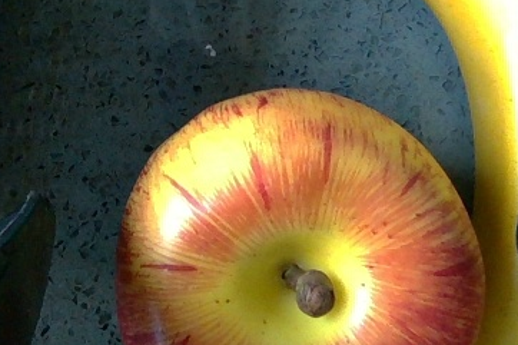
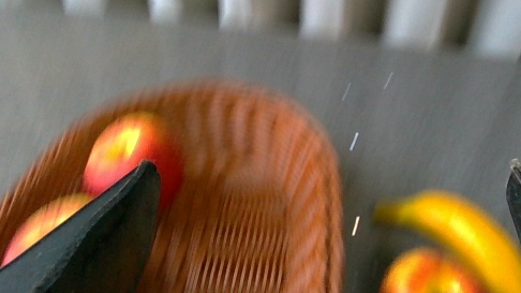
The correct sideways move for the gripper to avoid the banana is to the left.
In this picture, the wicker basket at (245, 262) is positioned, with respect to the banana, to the left.
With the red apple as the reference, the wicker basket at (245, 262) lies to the right in the picture.
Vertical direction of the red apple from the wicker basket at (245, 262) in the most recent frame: up
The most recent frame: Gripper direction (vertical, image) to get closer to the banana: down.
